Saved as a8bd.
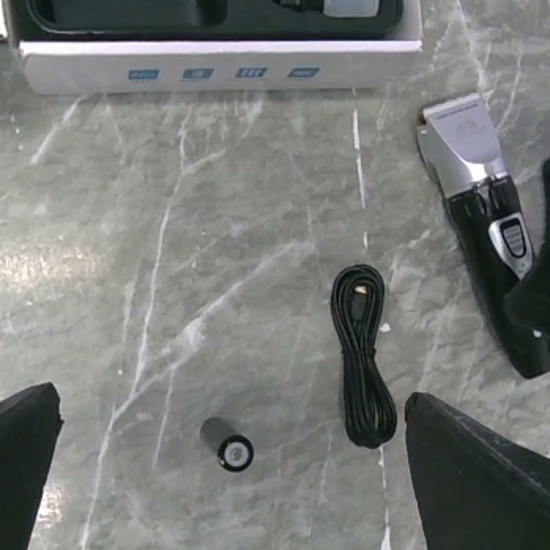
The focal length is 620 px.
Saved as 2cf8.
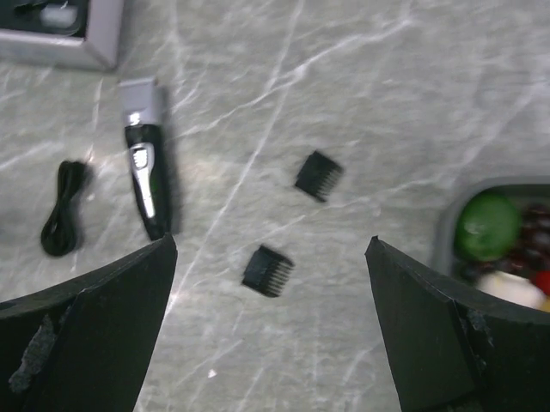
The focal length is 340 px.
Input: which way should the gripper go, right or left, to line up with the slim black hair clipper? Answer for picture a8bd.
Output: right
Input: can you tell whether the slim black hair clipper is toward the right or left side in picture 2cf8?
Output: left
